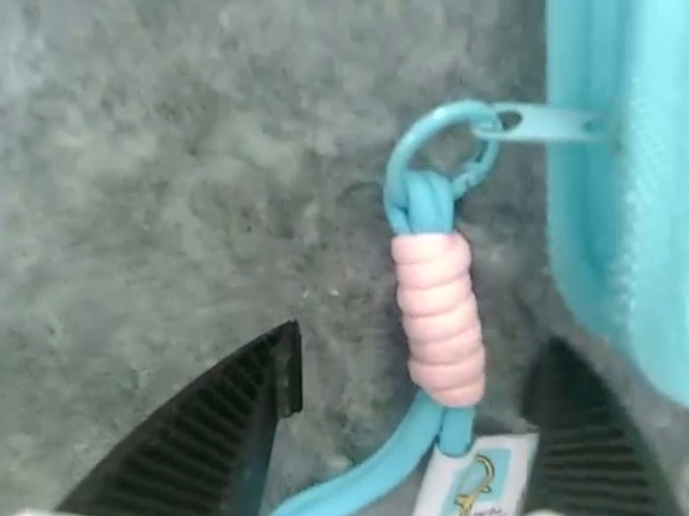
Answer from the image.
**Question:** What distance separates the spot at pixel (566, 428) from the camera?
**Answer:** 0.098m

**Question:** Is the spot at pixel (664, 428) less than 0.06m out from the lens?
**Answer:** no

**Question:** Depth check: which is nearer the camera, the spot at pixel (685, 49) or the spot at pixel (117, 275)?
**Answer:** the spot at pixel (685, 49)

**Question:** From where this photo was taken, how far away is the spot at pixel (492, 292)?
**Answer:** 0.122m

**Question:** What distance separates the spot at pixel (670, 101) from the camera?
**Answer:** 0.077m

